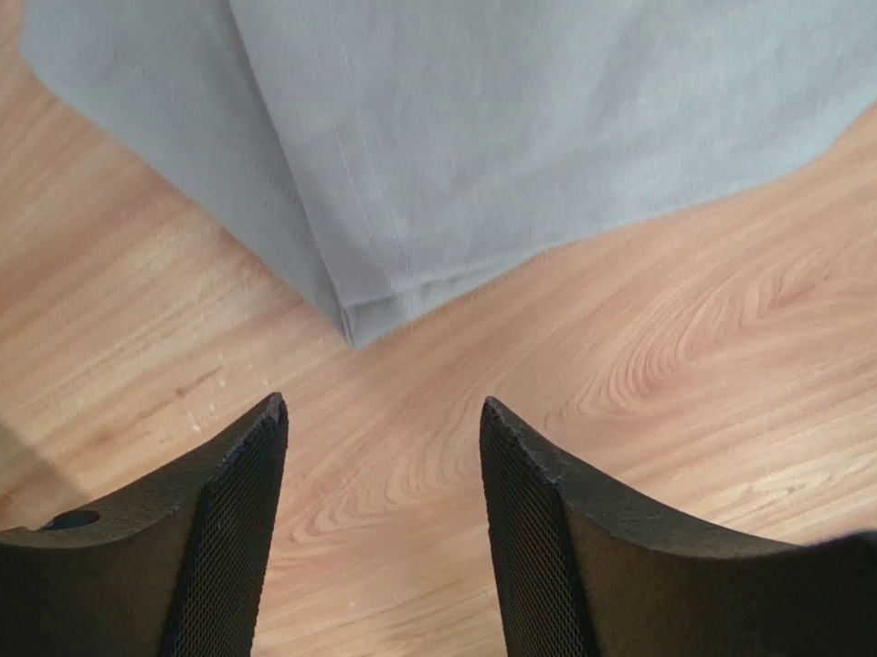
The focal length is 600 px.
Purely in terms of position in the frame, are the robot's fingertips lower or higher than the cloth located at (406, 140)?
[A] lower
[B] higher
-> [A] lower
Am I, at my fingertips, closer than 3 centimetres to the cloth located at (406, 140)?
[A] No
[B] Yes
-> [A] No
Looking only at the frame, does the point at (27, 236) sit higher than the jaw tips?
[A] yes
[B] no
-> [A] yes
